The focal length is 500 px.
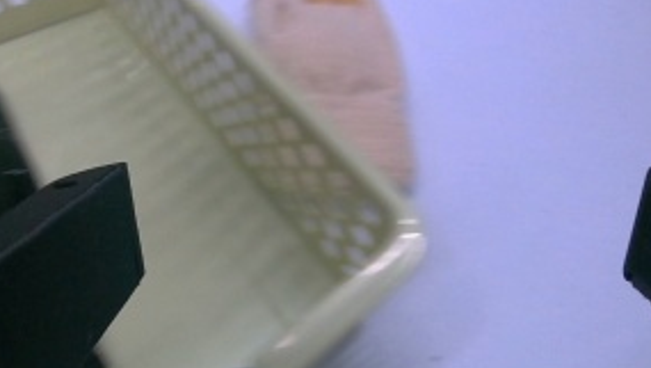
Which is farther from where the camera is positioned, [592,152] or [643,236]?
[592,152]

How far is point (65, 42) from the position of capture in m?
0.306

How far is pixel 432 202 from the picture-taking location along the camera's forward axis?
25.1 cm

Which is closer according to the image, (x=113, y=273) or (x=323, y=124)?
(x=113, y=273)

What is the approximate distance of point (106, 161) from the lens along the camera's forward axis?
0.841ft

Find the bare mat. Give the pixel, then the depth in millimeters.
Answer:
[553,92], 299 millimeters

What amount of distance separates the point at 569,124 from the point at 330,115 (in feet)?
0.478

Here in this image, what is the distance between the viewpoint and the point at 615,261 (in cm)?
23.5

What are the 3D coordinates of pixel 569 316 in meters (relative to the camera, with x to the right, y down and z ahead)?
(0.111, 0.060, 0.218)

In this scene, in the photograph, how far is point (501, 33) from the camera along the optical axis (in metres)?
0.331

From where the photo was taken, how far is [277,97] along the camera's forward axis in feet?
0.614

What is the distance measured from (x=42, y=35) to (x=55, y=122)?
75 millimetres

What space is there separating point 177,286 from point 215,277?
17 millimetres

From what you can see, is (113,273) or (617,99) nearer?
(113,273)

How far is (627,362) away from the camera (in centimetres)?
20.6

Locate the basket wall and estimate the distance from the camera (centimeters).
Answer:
(245, 101), 21.4 centimeters

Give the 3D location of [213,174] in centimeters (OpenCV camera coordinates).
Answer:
(-5.6, -0.4, 25.4)

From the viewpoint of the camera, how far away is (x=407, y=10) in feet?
1.123

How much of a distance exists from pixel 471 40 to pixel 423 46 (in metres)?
0.034
